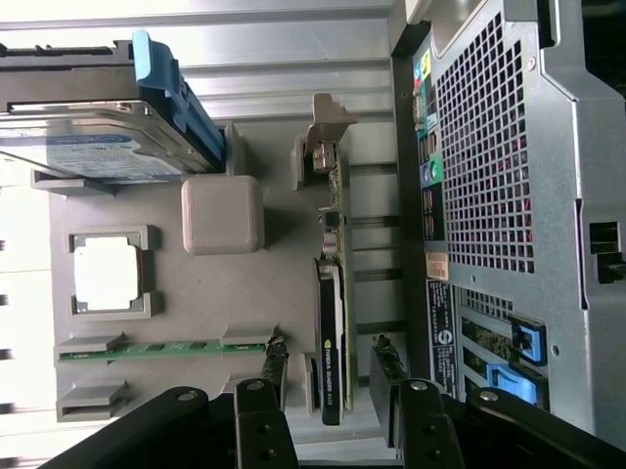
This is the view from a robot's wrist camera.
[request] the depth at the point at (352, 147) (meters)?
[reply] The camera is 0.29 meters from the point at (352, 147).
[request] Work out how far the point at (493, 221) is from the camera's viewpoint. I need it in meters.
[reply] Somewhere near 0.18 meters.
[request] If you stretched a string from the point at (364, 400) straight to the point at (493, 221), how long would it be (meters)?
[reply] approx 0.18 meters
